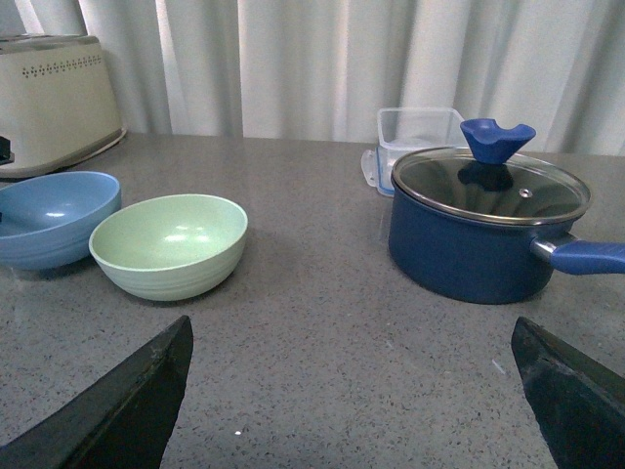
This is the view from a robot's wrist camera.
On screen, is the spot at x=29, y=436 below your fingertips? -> Yes
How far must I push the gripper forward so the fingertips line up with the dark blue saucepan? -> 19.2 cm
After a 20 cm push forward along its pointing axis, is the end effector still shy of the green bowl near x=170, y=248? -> Yes
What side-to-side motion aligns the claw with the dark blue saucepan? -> Right 12.2 cm
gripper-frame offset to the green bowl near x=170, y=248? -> Left 15.7 cm; down 14.1 cm; forward 26.9 cm
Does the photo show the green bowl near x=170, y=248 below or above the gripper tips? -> Above
